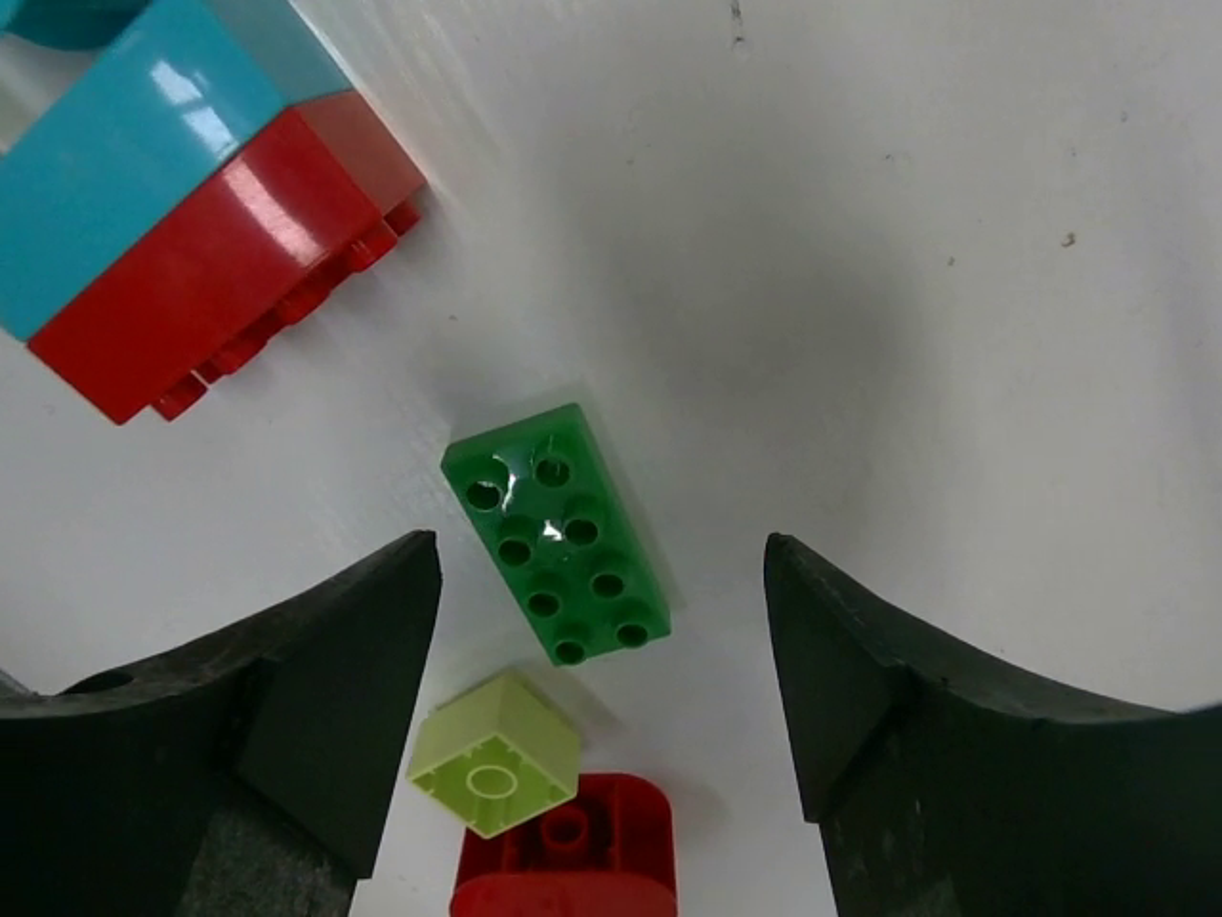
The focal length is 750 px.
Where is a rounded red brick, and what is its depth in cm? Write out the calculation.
Location: (564, 870)
Endpoints: (463, 844), (673, 844)
Apparent size = 673 - 463 = 210 px
Actual size ≈ 6.0 cm
Distance = focal length · actual size / apparent size = 750 · 6.0 / 210 = 21.4 cm
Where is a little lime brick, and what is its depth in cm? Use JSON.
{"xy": [493, 776], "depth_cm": 19.6}
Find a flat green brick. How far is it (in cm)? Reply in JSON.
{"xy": [558, 537], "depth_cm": 16.7}
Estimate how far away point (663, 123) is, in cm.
13.4
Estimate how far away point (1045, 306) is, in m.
0.152
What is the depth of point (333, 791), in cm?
9.7
